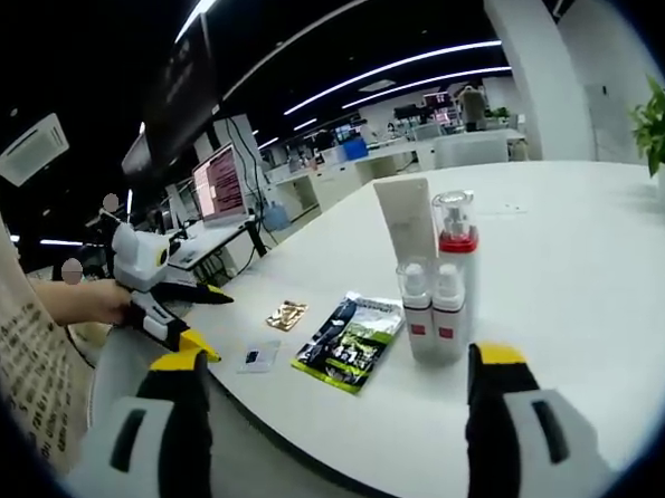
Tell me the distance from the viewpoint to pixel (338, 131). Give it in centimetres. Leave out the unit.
504.0
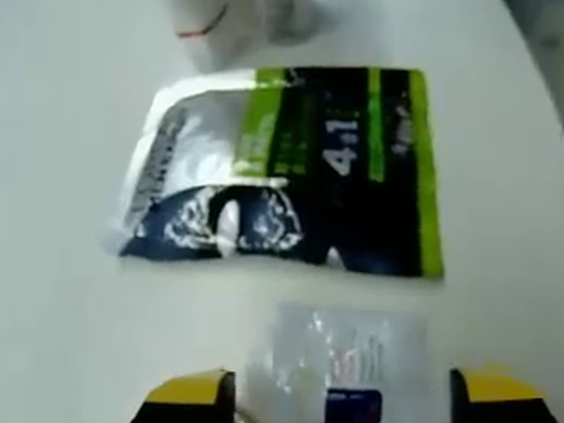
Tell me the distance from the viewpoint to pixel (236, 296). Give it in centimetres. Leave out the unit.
14.5
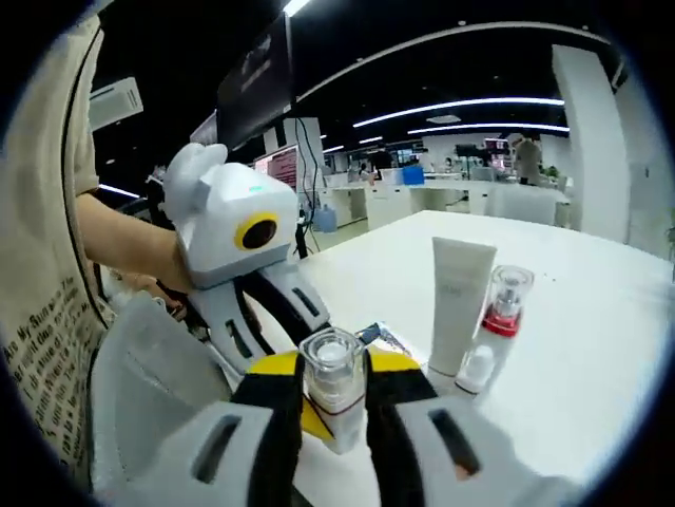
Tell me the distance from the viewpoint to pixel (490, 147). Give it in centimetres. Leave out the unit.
340.1
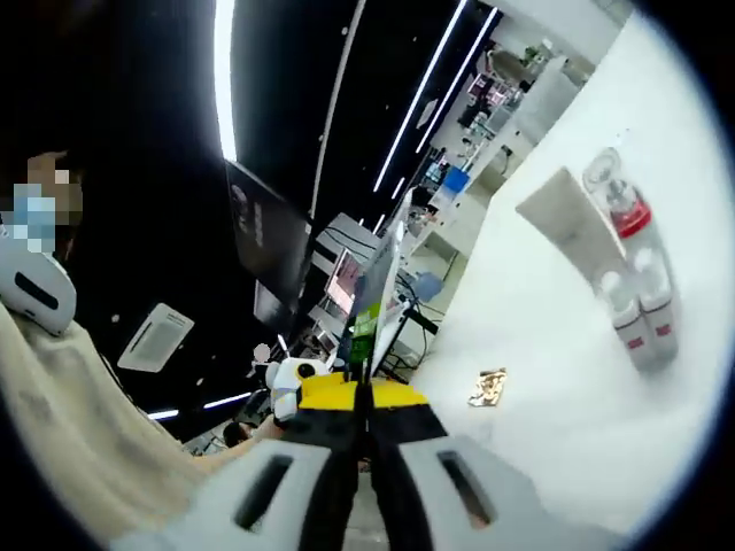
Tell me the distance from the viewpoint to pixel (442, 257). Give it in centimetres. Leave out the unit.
375.0
